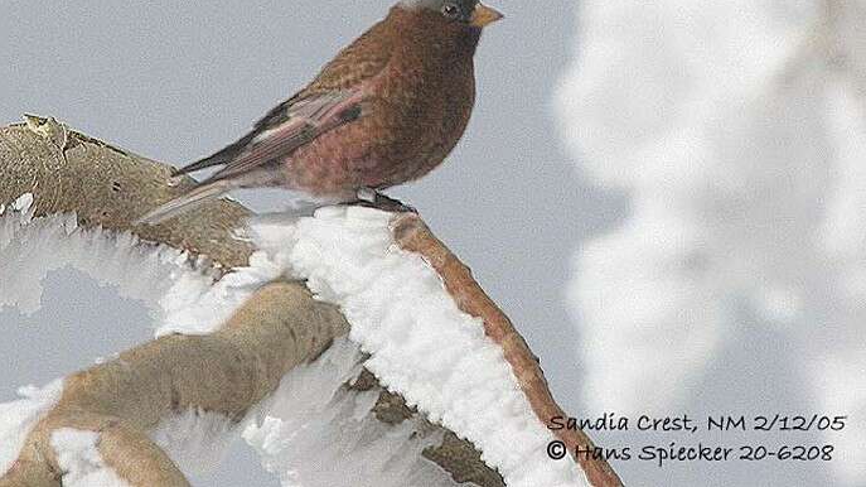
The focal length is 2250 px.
What's the distance to the bird near column 362, row 110 from the camera position?
a: 8.2 inches
b: 16.0 inches
c: 62.0 inches
d: 31.5 inches
=> d
Measured from the camera, is the spot at column 831, row 78 farther than the spot at column 329, row 345?
a: Yes
b: No
=> b
Are the camera and the spot at column 378, row 313 separated by more than 70 inches?
a: Yes
b: No
=> b
Estimate the distance between the camera and the spot at column 613, row 384.
a: 38.9 inches
b: 27.7 inches
=> b
